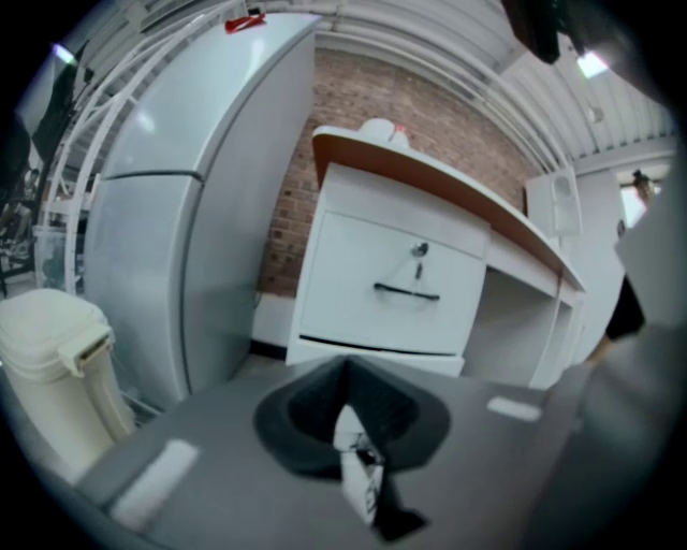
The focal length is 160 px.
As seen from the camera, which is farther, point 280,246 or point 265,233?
point 280,246

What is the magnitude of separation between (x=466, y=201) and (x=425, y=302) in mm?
181

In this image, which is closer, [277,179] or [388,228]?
[388,228]

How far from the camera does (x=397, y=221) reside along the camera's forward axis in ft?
0.749

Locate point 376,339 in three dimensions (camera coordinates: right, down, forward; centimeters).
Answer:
(4.9, 10.1, 23.6)

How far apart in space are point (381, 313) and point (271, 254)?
721mm

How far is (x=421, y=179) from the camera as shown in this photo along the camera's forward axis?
0.205 m

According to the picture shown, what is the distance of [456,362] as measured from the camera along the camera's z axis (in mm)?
237

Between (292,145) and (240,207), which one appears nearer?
(240,207)

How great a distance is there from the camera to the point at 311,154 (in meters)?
0.772

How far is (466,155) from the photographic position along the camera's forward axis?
2.962 feet

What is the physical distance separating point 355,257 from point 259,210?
525 millimetres

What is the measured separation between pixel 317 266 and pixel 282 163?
686 millimetres

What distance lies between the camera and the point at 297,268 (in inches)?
31.93

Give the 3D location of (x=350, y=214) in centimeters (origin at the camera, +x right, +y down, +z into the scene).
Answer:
(0.9, -8.6, 22.2)

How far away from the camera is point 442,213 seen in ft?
0.769

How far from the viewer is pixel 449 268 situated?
241 mm
